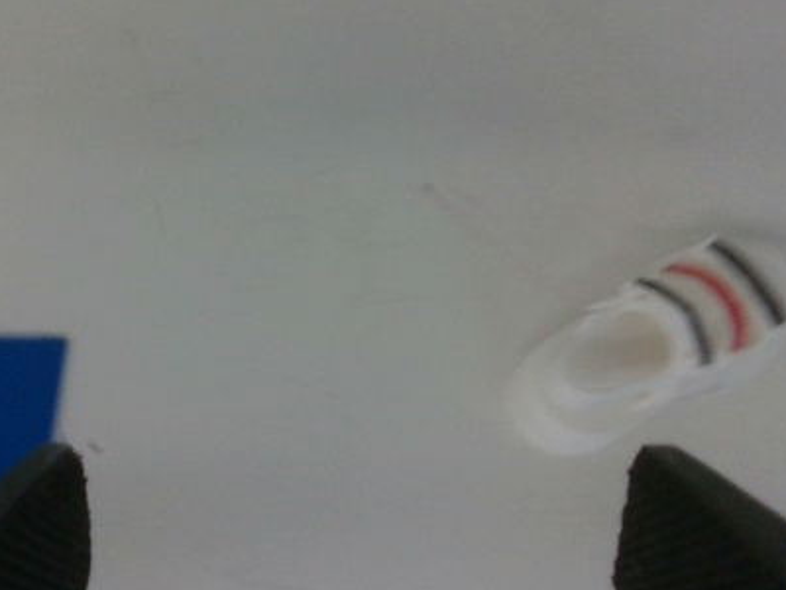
Suppose you drive the end effector forward by 30 cm. Would you still come up short of the shoe seen at <657, 343>?
A) Yes B) No

B) No

Looking at the image, how far left or right of the fingertips is the shoe seen at <657, 343>?
A) 12.6 cm right B) 12.6 cm left

A) 12.6 cm right

